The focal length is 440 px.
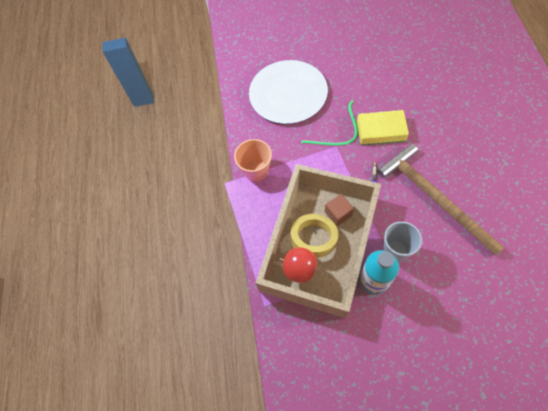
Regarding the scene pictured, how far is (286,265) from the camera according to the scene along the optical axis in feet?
3.019

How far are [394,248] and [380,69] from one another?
525 mm

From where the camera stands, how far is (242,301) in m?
1.894

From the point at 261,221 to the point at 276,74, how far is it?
17.59 inches

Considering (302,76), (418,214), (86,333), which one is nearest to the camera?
(418,214)

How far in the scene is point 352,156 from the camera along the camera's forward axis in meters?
1.123

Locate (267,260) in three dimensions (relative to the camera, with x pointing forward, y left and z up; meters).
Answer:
(0.943, 0.015, -0.119)

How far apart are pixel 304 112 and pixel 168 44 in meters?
1.698

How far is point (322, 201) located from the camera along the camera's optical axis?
1.071 m

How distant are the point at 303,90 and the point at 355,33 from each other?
0.255 meters

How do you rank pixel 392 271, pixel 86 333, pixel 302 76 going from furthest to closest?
pixel 86 333 > pixel 302 76 > pixel 392 271

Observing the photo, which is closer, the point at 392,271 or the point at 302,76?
the point at 392,271

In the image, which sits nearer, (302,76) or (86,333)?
(302,76)

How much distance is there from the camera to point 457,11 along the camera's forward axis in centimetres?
130.1

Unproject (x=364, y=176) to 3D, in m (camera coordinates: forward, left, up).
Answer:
(1.097, -0.223, 0.072)

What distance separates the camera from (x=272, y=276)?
1002 millimetres

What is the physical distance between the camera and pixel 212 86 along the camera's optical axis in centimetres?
240.0

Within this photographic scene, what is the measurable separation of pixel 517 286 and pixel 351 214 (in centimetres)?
38.0

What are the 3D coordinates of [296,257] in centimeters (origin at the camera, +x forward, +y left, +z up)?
(91.3, -4.6, -10.8)

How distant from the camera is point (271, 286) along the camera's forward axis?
3.013ft

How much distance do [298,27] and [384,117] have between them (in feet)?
1.384

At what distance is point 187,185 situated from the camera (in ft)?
7.054
